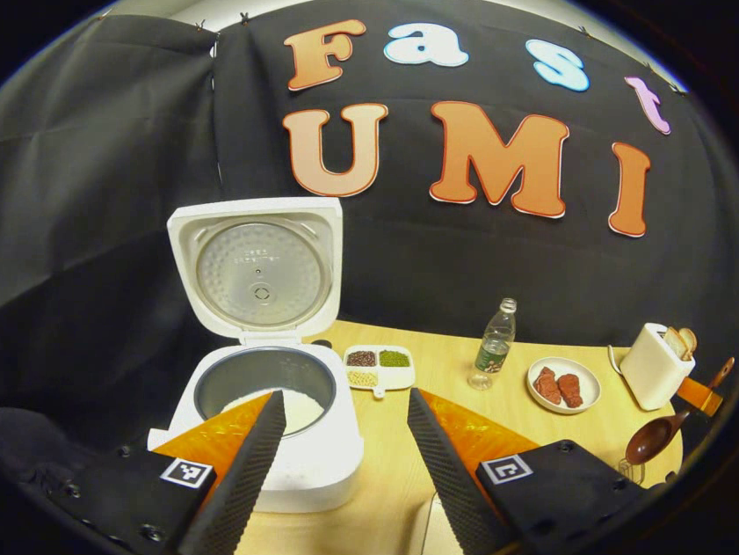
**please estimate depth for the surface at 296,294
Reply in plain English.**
The depth is 42.8 cm.

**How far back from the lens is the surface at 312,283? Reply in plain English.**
41.7 cm.

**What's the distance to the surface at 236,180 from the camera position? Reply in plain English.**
It's roughly 90.3 cm from the lens.

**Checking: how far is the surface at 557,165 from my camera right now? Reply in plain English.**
Around 54.4 cm.

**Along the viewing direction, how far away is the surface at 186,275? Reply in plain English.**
Estimated at 36.8 cm.

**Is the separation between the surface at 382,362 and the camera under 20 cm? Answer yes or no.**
no

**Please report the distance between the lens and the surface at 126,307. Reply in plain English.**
Somewhere near 57.0 cm.

